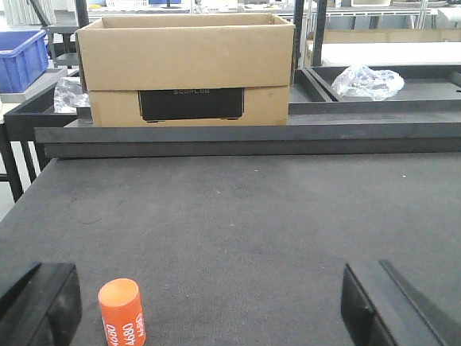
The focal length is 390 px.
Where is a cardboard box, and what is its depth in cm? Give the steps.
Pixel: (158, 69)
Endpoints: (84, 71), (290, 69)
Apparent size = √((290 - 84)² + (71 - 69)²) = 206 px
True size ≈ 45.2 cm
Distance = focal length · true size / apparent size = 390 · 45.2 / 206 = 85.6 cm
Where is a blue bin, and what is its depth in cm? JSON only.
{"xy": [15, 55], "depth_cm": 142.7}
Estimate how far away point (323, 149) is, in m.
0.926
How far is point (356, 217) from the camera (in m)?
0.703
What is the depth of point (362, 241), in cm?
64.2
